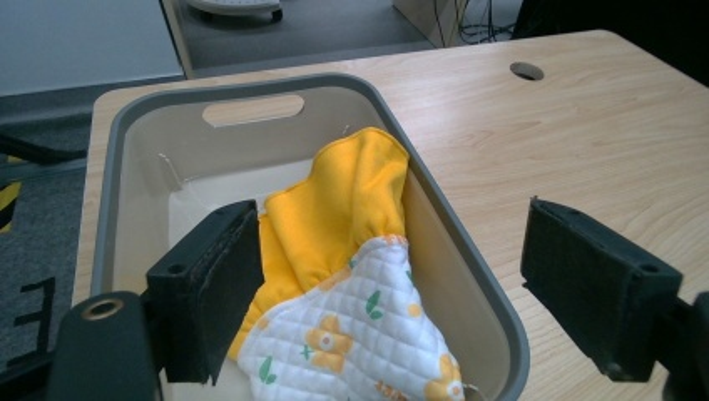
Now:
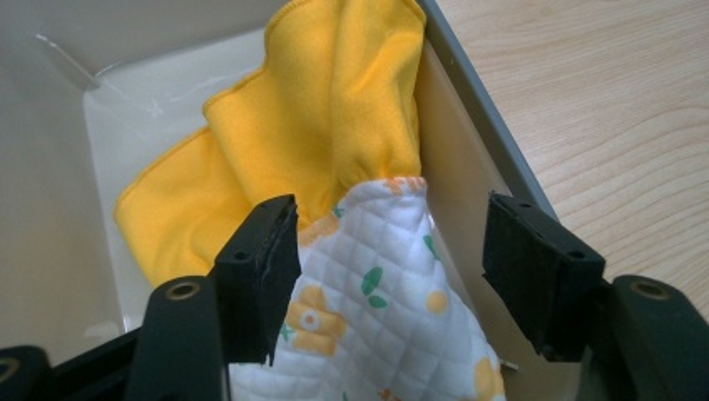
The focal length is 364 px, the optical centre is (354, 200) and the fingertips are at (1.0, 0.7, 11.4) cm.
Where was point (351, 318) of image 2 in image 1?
[358, 334]
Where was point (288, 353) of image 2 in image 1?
[307, 370]
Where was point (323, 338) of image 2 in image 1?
[335, 356]
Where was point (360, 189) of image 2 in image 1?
[368, 243]
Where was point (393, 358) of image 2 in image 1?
[386, 354]
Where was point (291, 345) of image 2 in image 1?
[310, 362]
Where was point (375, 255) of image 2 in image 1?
[376, 284]
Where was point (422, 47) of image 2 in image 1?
[406, 171]
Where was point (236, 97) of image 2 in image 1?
[288, 195]
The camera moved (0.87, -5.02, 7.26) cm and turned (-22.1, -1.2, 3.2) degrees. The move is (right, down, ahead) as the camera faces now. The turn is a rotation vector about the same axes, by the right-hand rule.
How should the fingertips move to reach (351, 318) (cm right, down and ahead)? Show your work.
Same point in image 1: (358, 334)
Lens distortion: small
Without the rotation = (358, 334) rotated by (22.1, 1.2, -3.2) degrees = (368, 187)
Shift in y = 187 − 318 = -131 px
Pixels from centre = 187 − 200 = -13 px
Depth = (focal length × move down − pixels from centre × move ahead) ÷ shift = (364 × (-5.02) − (-13) × 7.26) ÷ (-131) = (-1827.28 − (-94.38)) ÷ (-131) = -1732.9 ÷ (-131) = 13.2 cm
Right of the camera = (x − centre x) × depth ÷ focal length = (351 − 354) × 13.2 ÷ 364 = -0.1 cm
Down from the camera = (y − centre y) × depth ÷ focal length = (318 − 200) × 13.2 ÷ 364 = 4.3 cm
From the fingertips = (right, down, depth) − fingertips = (-0.1, 4.3, 13.2) − (1.0, 0.7, 11.4) = (-1.1, 3.6, 1.8) cm
If I closed now, would that point be between the fingertips? no
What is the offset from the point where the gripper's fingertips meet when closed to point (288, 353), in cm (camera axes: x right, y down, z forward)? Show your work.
Same point in image 1: (307, 370)
Lens distortion: small
Without the rotation = (307, 370) rotated by (22.1, 1.2, -3.2) degrees = (324, 220)
Shift in y = 220 − 353 = -133 px
Pixels from centre = 220 − 200 = 20 px
Depth = (focal length × move down − pixels from centre × move ahead) ÷ shift = (364 × (-5.02) − 20 × 7.26) ÷ (-133) = (-1827.28 − 145.2) ÷ (-133) = -1972.48 ÷ (-133) = 14.8 cm
Right of the camera = (x − centre x) × depth ÷ focal length = (288 − 354) × 14.8 ÷ 364 = -2.7 cm
Down from the camera = (y − centre y) × depth ÷ focal length = (353 − 200) × 14.8 ÷ 364 = 6.2 cm
From the fingertips = (right, down, depth) − fingertips = (-2.7, 6.2, 14.8) − (1.0, 0.7, 11.4) = (-3.7, 5.5, 3.4) cm
If I closed now, would that point be between the fingertips? no
